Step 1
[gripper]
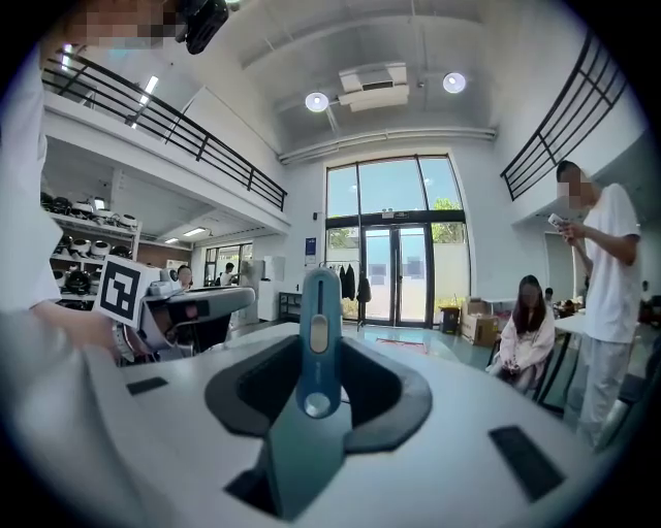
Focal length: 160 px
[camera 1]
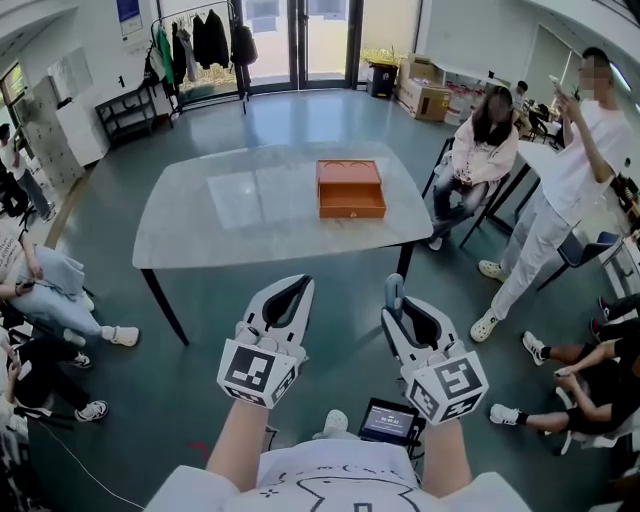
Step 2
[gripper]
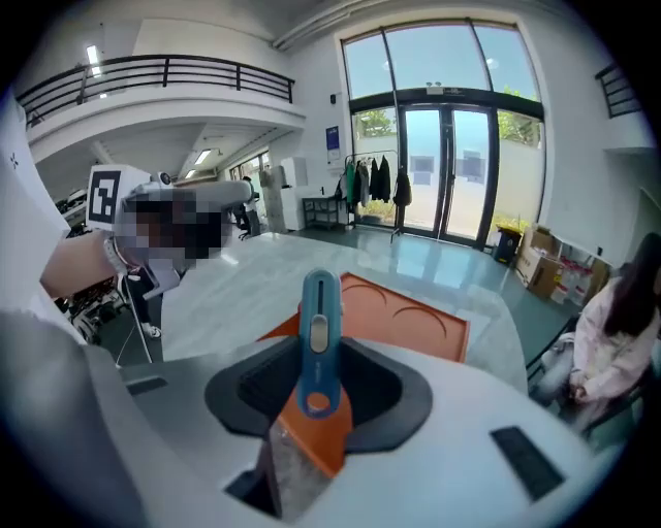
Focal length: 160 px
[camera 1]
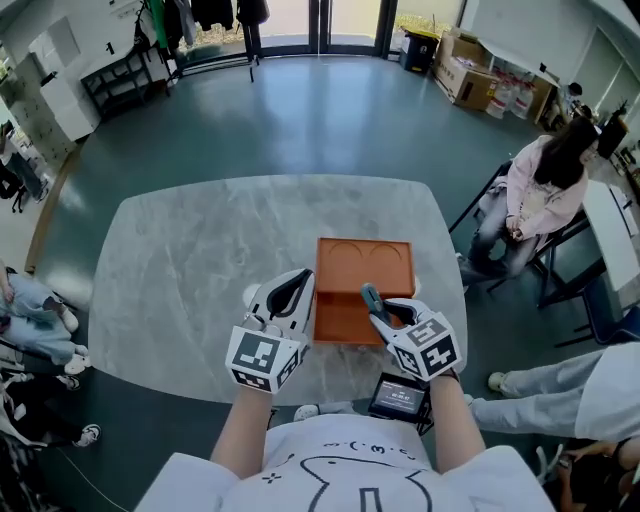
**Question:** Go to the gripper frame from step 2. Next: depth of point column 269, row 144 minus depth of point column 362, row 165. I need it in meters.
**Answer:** About 1.02 meters.

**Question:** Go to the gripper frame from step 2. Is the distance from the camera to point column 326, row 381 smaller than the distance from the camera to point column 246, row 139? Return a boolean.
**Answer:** True

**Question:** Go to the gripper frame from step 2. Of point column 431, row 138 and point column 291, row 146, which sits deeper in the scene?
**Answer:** Point column 291, row 146.

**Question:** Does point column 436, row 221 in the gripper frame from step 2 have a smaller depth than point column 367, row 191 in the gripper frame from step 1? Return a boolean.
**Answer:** True

